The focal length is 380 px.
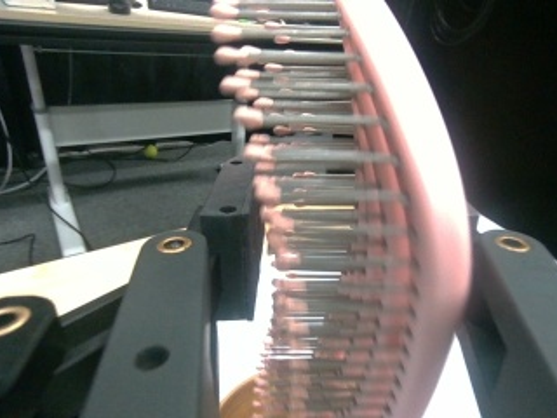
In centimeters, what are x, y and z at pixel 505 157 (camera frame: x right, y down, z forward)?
(67.8, -15.3, 107.8)

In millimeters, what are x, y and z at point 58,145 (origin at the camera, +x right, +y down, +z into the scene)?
(-816, -237, 1460)

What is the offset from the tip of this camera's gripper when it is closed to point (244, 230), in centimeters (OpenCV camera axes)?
(-2.0, 0.9, -2.1)

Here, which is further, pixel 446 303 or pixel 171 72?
pixel 171 72

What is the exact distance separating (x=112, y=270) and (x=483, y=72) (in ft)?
3.892

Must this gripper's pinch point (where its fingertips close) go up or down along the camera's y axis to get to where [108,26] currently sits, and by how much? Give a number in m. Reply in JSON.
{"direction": "up", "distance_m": 0.404}

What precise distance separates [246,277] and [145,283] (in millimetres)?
25

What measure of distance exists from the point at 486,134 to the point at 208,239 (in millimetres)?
1256

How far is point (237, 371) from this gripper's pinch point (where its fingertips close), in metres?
0.195

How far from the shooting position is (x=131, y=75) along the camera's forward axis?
1.495 meters

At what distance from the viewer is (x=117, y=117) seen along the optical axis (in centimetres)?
151.2

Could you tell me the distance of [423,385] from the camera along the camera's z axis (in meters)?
0.082

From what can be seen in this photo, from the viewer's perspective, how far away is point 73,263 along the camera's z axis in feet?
1.160

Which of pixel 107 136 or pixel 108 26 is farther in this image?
pixel 107 136

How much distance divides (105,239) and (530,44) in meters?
1.494

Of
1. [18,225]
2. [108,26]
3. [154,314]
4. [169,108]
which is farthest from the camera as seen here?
[169,108]

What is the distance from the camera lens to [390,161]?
2.96 inches

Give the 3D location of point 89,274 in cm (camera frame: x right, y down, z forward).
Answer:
(-16.4, 5.7, 34.1)

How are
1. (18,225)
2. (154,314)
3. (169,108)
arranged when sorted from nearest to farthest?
(154,314)
(18,225)
(169,108)

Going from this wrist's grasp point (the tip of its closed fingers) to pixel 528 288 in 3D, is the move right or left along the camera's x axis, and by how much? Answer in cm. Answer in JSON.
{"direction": "right", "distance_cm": 3.3}

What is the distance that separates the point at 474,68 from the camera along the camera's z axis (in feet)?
3.731

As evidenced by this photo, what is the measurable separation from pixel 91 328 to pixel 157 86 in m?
1.644

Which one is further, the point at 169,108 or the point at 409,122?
the point at 169,108

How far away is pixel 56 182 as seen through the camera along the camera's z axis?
1443mm

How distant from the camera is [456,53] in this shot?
1.186 metres

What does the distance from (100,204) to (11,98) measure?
471mm

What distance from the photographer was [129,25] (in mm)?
924
